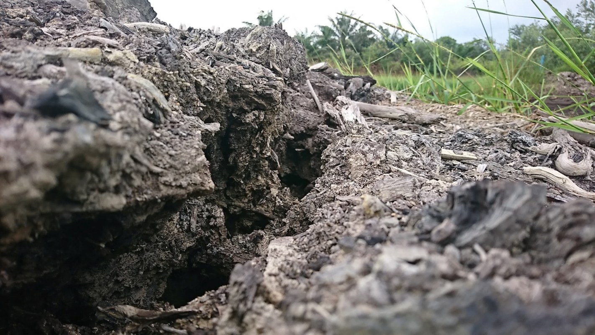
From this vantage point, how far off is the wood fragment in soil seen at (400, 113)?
I'd estimate 57.9 centimeters.

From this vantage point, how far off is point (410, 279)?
I'd estimate 20.2 centimeters.

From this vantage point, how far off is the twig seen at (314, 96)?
I'd estimate 55.2 centimeters.

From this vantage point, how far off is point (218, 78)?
I'd estimate 38.1 centimeters.

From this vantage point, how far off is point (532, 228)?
I'd estimate 23.6 centimeters.

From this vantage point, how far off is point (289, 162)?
I'd estimate 50.1 centimeters.

